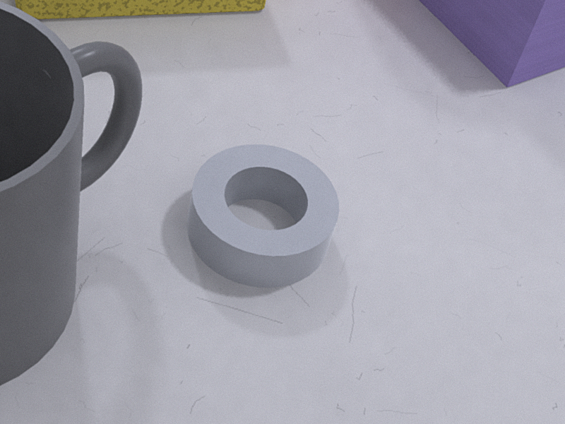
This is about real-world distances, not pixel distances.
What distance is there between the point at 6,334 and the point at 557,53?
0.976 ft

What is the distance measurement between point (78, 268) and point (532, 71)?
0.24 metres

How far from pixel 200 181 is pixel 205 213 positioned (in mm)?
15

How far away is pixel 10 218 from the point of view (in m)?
0.29

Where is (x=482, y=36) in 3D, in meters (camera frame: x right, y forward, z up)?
(0.094, 0.503, 0.083)

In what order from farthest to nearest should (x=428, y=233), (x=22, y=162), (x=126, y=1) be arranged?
(x=126, y=1) → (x=428, y=233) → (x=22, y=162)

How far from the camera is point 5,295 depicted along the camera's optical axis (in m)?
0.32

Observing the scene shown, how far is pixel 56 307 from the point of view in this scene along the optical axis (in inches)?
13.82

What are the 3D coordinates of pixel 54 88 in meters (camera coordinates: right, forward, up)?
(-0.072, 0.338, 0.039)

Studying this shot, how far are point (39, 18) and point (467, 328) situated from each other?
231mm

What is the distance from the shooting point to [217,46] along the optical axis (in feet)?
1.59

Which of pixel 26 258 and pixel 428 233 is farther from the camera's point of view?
pixel 428 233

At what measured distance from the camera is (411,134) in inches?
18.43

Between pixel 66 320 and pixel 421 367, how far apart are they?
0.13 m

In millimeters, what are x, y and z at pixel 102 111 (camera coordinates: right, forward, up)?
(-75, 445, 42)

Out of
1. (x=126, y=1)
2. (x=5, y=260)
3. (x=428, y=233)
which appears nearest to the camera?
(x=5, y=260)

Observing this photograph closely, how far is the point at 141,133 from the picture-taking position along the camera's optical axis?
44.0 centimetres

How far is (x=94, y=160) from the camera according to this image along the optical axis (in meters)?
0.39

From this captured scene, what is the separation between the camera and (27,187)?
0.955 ft

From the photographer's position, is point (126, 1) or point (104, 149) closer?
point (104, 149)

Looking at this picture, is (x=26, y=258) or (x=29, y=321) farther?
(x=29, y=321)

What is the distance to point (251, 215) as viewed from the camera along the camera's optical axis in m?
0.42

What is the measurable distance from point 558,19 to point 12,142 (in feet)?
0.83
